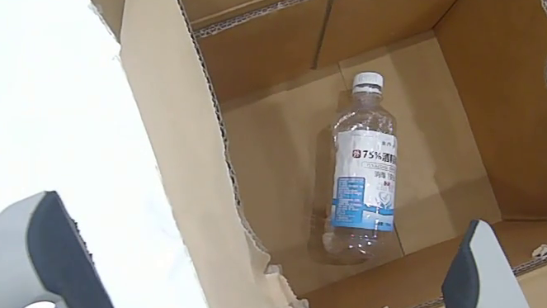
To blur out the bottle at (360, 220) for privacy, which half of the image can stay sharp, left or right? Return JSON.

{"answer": "left"}

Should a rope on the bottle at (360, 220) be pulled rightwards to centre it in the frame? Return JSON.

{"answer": "no"}

